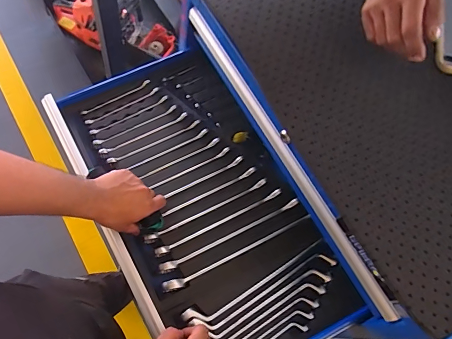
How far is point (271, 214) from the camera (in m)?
0.636
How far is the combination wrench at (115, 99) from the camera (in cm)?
71.4
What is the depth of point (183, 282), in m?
0.616
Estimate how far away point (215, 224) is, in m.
0.640
